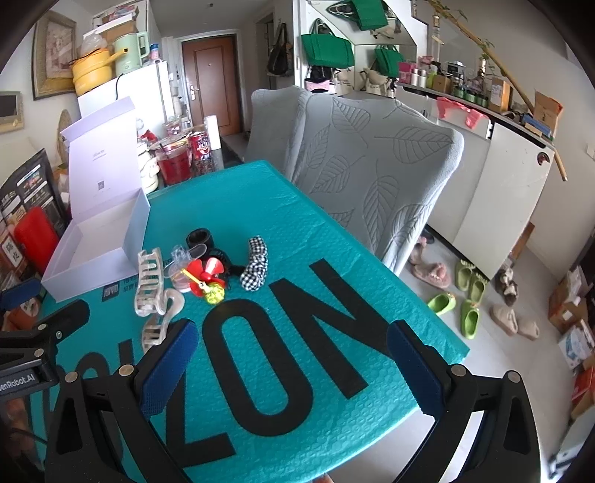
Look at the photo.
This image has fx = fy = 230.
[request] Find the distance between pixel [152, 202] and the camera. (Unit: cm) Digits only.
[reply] 46.7
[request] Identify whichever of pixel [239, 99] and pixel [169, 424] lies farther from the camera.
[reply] pixel [239, 99]
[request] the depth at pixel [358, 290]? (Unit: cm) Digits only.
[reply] 26.8
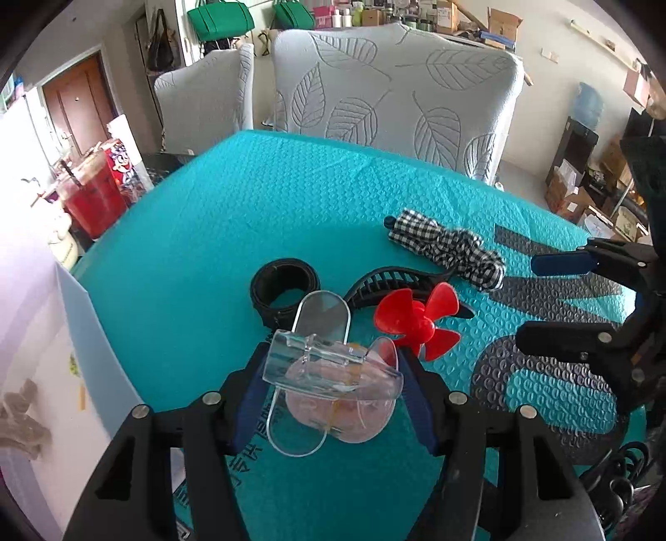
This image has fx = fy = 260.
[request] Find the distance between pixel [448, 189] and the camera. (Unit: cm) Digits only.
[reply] 22.3
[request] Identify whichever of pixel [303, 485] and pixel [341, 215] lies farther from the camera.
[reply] pixel [341, 215]
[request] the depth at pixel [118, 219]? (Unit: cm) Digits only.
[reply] 23.4
